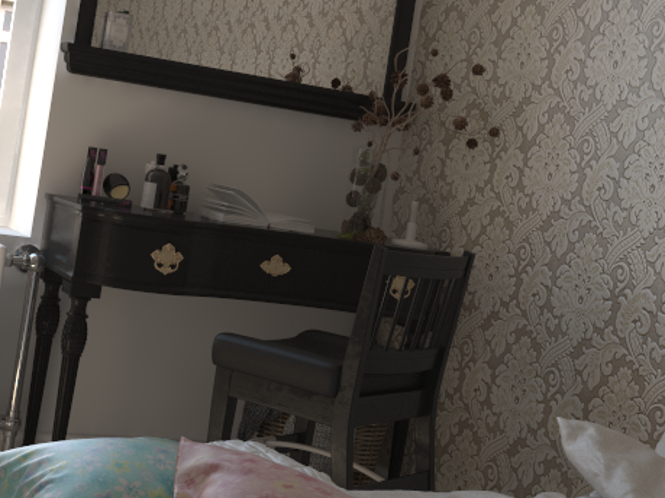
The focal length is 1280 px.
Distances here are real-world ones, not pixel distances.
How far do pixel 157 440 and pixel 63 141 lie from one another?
79.7 inches

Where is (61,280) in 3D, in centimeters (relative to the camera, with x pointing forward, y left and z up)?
(345, 74, -9)

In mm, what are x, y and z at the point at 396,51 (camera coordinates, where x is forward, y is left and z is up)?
(3935, -196, 607)

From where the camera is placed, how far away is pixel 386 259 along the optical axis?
9.21 ft

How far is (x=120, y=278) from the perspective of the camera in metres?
3.19

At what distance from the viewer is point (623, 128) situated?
3127mm

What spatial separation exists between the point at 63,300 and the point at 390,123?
104cm

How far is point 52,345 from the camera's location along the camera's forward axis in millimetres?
3551

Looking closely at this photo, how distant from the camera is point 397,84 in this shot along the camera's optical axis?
11.7 ft

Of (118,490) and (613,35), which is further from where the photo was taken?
(613,35)

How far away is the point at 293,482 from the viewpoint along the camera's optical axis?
1376mm

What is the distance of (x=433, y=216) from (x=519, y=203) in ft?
1.31

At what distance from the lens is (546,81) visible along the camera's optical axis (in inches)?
134

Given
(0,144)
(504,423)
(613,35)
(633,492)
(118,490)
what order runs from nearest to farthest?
(118,490)
(633,492)
(613,35)
(504,423)
(0,144)

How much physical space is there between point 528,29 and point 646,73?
19.5 inches

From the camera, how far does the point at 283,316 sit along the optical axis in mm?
3881

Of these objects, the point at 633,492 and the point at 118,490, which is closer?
the point at 118,490

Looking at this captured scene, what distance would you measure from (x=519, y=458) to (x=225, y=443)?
143cm

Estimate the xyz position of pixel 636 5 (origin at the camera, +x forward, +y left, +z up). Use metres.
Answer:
(3.12, -0.73, 0.59)

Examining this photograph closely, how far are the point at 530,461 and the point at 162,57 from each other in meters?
1.47

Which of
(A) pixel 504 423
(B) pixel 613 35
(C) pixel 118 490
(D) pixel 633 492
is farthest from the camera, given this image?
(A) pixel 504 423

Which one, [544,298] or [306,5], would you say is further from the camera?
[306,5]

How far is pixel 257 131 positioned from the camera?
3762 mm
